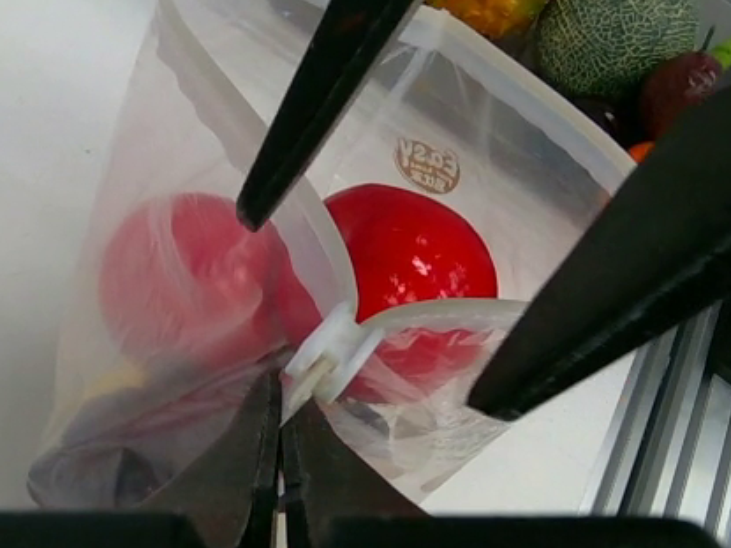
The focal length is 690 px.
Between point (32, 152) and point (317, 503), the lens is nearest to point (317, 503).
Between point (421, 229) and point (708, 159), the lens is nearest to point (708, 159).
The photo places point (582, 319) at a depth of 10 centimetres.
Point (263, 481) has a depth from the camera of 9 centimetres.
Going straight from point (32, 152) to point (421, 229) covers 29 centimetres.
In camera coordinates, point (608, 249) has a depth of 10 centimetres.
